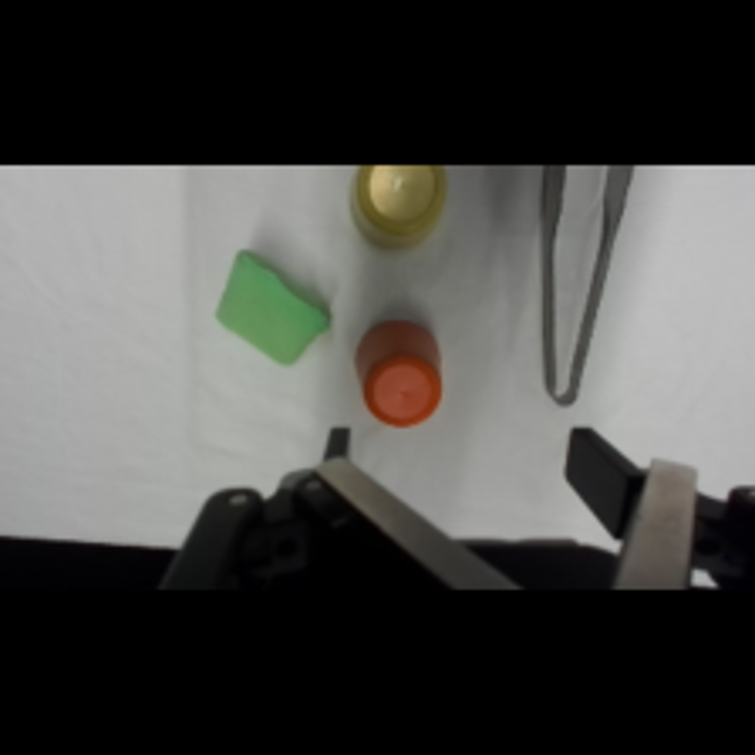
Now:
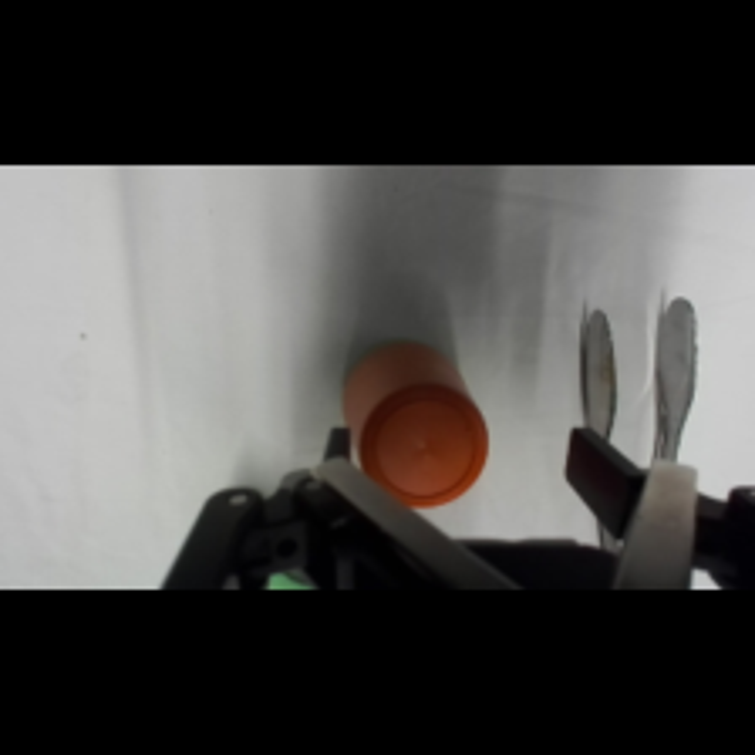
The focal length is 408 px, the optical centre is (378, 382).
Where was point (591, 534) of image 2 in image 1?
[535, 330]
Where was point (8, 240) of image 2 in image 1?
out of view
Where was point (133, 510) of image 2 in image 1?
[167, 266]
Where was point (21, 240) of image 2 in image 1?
out of view
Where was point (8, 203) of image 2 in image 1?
out of view
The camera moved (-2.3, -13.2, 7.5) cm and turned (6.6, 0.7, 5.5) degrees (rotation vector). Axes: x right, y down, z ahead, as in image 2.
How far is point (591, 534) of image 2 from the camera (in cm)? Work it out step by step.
Same point in image 1: (535, 330)
Lens distortion: small
Corrected for the turn = (535, 330) rotated by (-6.6, -0.7, -5.5) degrees = (524, 363)
Shift in y = 363 - 534 = -171 px
Pixels from centre = 363 - 382 = -19 px
Depth = (focal length · move down - pixels from centre · move ahead) / shift = (408 · (-13.2) - (-19) · 7.5) / (-171) = (-5385.6 - (-142.5)) / (-171) = -5243.1 / (-171) = 30.7 cm
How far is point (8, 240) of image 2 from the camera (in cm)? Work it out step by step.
Same point in image 1: out of view, so can't triangulate
Estimated depth ≈ 24.9 cm
